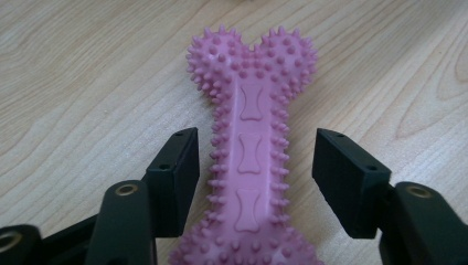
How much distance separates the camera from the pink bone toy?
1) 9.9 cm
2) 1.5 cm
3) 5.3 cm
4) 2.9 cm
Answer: 1
